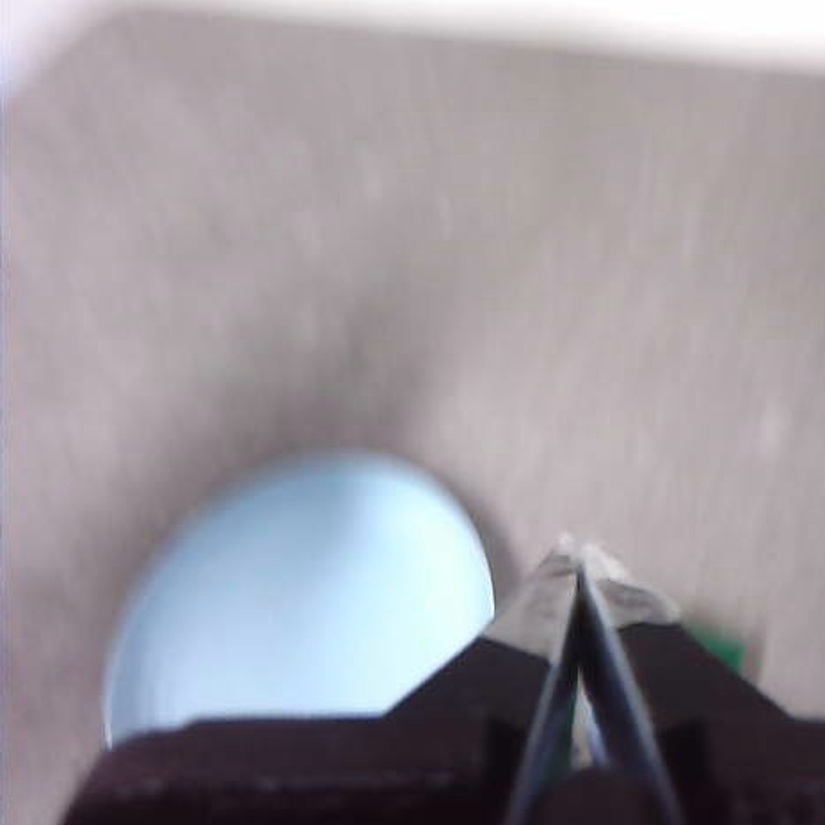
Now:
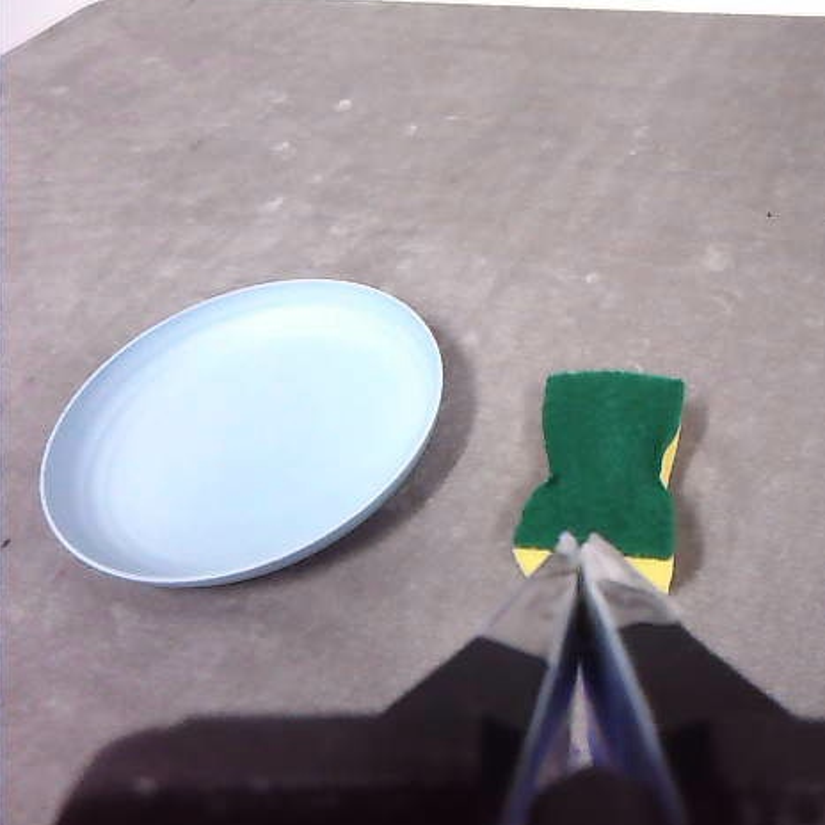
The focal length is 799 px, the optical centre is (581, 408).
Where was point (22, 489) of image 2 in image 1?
[91, 699]
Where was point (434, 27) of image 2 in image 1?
[467, 72]
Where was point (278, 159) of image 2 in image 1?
[311, 263]
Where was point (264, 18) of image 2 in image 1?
[282, 51]
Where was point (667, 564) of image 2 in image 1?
out of view
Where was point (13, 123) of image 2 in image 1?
[30, 197]
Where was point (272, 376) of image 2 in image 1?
[325, 573]
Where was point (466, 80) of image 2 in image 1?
[505, 154]
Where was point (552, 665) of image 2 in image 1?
on the gripper
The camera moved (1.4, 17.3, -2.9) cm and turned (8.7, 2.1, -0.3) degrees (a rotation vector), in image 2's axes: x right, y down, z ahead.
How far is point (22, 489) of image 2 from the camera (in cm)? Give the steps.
In image 1: (91, 699)
Lens distortion: small
Without the rotation = (91, 699) rotated by (-8.7, -2.1, 0.3) degrees = (10, 852)
Parallax in y = 852 - 489 = 363 px
Pixels from centre = 852 - 408 = 444 px
Depth = (focal length × move down - pixels from centre × move ahead) / parallax = (799 × 17.3 - 444 × (-2.9)) / 363 = (13822.7 - (-1287.6)) / 363 = 15110.3 / 363 = 41.6 cm
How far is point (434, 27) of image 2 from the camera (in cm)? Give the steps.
In image 1: (467, 72)
Lens distortion: small
Without the rotation = (467, 72) rotated by (-8.7, -2.1, 0.3) degrees = (445, 205)
Parallax in y = 205 - 27 = 178 px
Pixels from centre = 205 - 408 = -203 px
Depth = (focal length × move down - pixels from centre × move ahead) / parallax = (799 × 17.3 - (-203) × (-2.9)) / 178 = (13822.7 - 588.7) / 178 = 13234 / 178 = 74.3 cm
